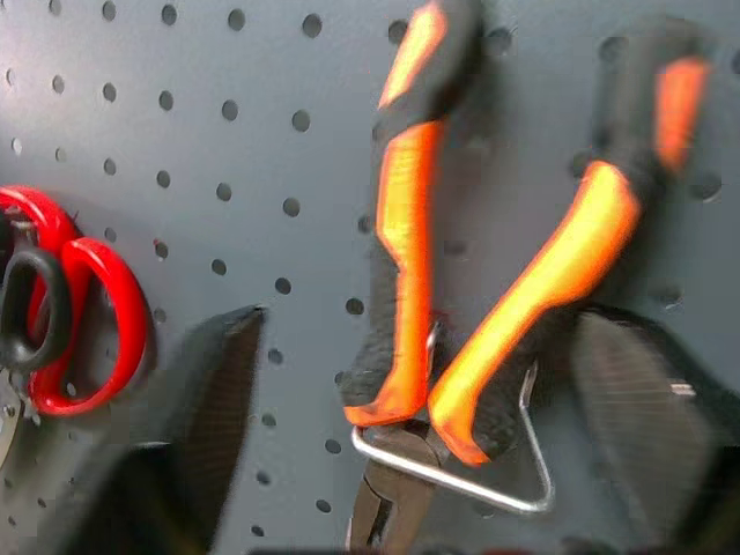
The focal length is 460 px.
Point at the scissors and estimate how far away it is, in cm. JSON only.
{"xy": [50, 274], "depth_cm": 17.0}
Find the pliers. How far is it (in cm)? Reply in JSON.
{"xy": [656, 83], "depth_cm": 8.5}
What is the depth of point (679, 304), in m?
0.105
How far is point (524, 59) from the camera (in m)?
0.107
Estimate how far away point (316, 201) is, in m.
0.139
